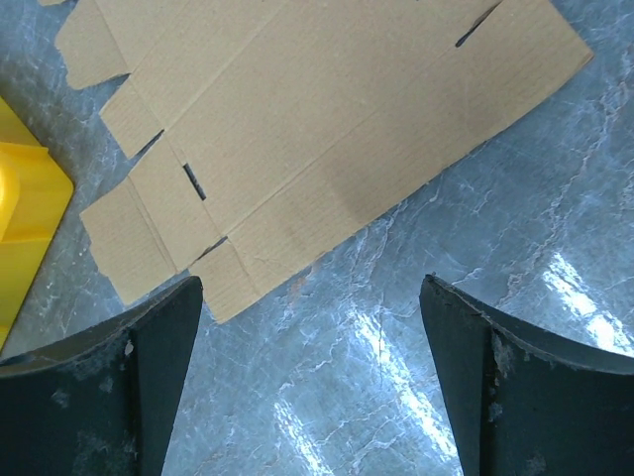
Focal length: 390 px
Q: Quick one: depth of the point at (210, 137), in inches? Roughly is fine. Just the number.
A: 10
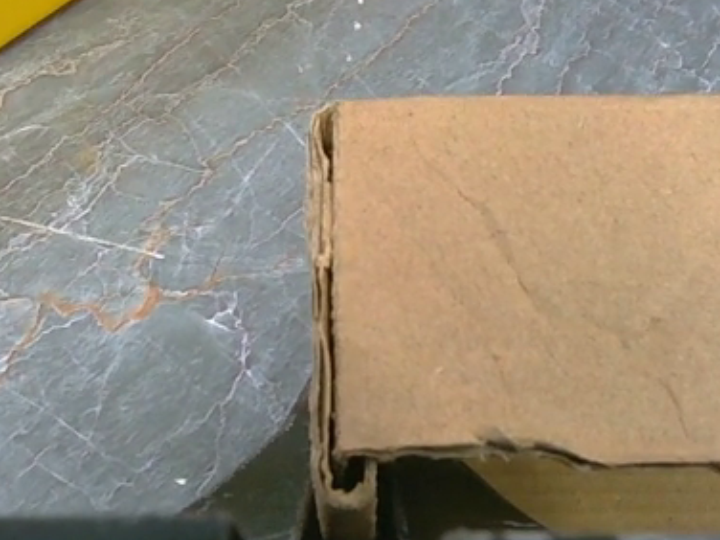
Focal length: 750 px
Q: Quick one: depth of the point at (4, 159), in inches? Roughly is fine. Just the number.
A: 8
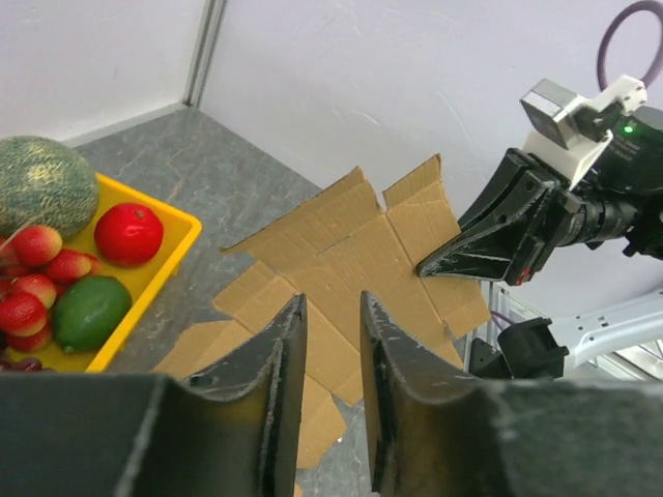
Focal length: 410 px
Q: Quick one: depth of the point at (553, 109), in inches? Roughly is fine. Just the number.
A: 11
